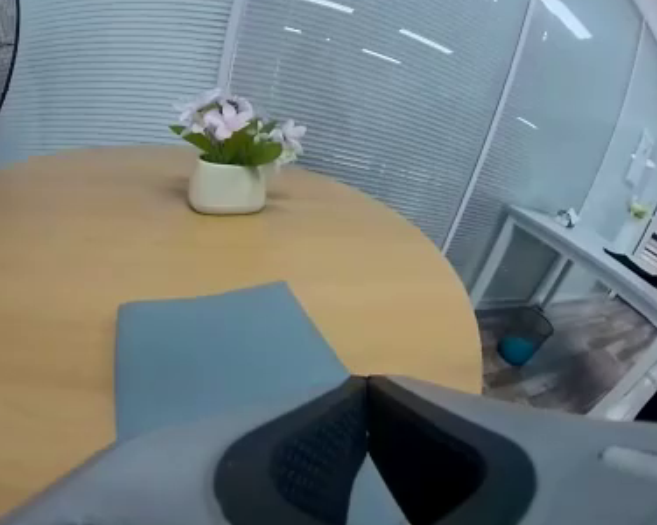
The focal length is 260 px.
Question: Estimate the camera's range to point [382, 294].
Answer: 304 millimeters

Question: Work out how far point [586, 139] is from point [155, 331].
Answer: 1994 millimeters

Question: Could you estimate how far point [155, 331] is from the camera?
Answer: 184 millimeters

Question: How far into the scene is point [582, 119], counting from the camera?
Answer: 954 millimeters

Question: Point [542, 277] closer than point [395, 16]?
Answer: No

